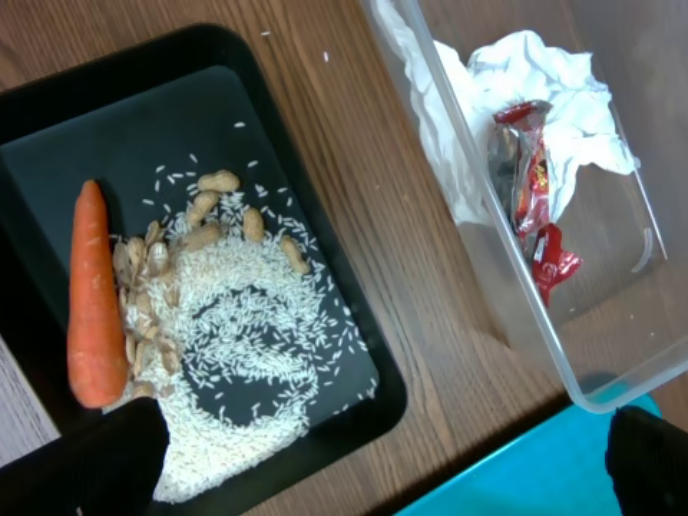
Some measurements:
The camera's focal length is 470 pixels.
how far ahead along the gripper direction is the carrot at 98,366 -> About 143 mm.
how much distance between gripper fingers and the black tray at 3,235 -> About 298 mm.
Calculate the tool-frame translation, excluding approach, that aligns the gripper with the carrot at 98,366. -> Left by 169 mm, down by 102 mm.
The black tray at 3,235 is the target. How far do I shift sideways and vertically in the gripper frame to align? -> Left by 232 mm, down by 37 mm.
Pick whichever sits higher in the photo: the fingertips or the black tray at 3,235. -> The black tray at 3,235.
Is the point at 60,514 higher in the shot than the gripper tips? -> No.
